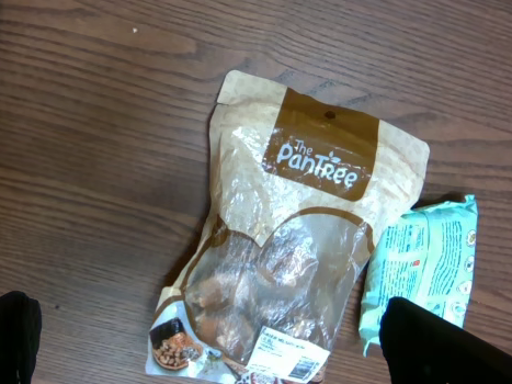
Q1. In a sideways sweep starting at the far left edge of the camera view, does the gripper line up with the teal packet located at (422,258) before or after its current spot?
A1. after

Q2. If the box drawn around the white label located at (286,358) is expanded until it covers the teal packet located at (422,258) too, which vertical edge of the box stays where it was, the right or left one?
A2. left

